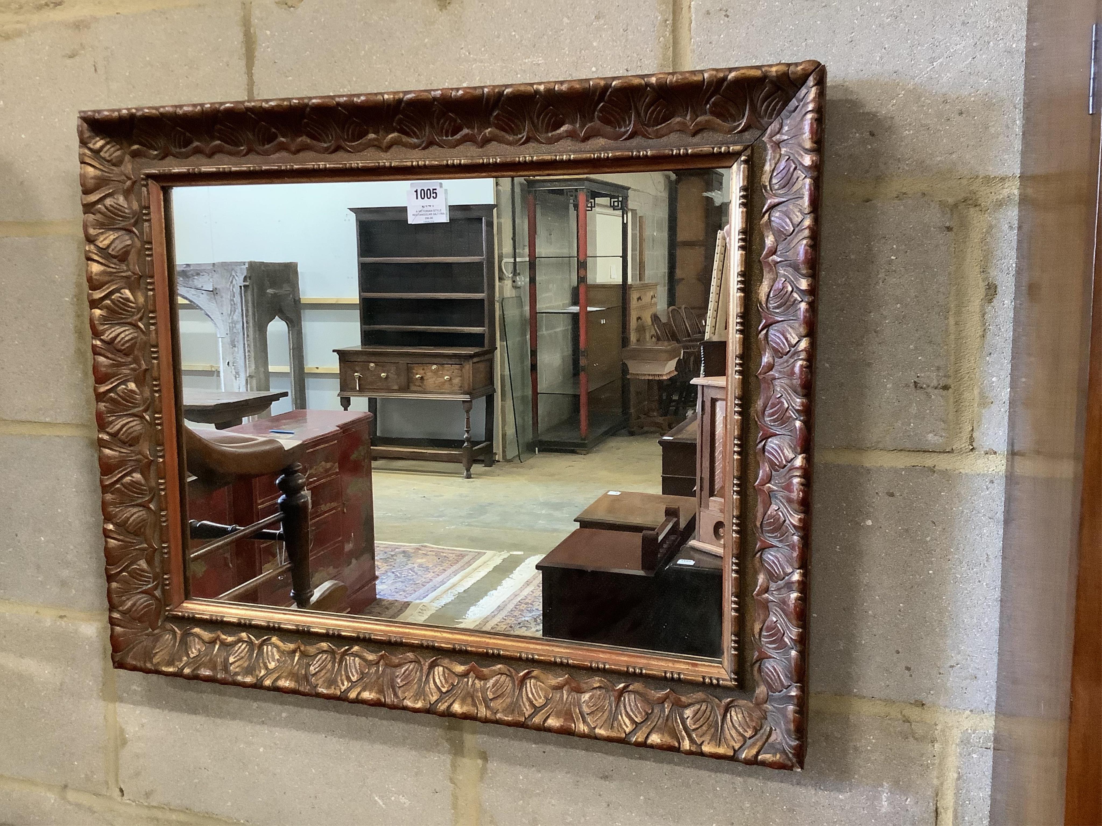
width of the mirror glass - 57 cm.
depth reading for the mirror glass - 142 cm.
